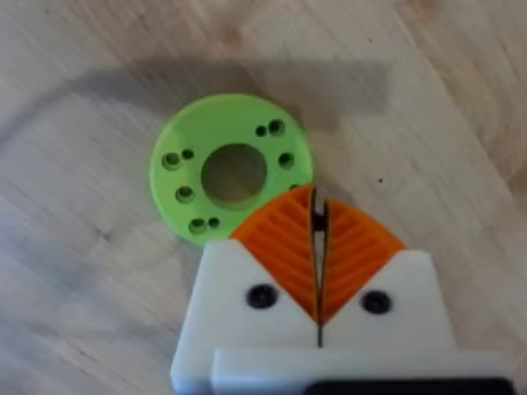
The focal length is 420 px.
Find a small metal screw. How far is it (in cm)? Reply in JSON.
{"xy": [261, 297], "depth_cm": 14.3}
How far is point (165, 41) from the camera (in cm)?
21.4
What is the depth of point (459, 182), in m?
0.287
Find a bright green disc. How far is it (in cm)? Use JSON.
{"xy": [224, 120], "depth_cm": 21.3}
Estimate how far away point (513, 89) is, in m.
0.280
